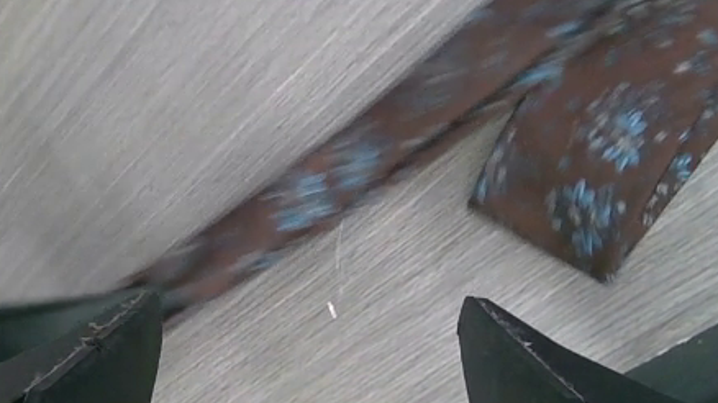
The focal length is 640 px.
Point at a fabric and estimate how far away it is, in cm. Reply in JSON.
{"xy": [631, 41], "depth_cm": 25.2}
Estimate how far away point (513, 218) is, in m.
0.282
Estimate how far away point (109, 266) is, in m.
0.385
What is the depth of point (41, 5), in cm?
37.4
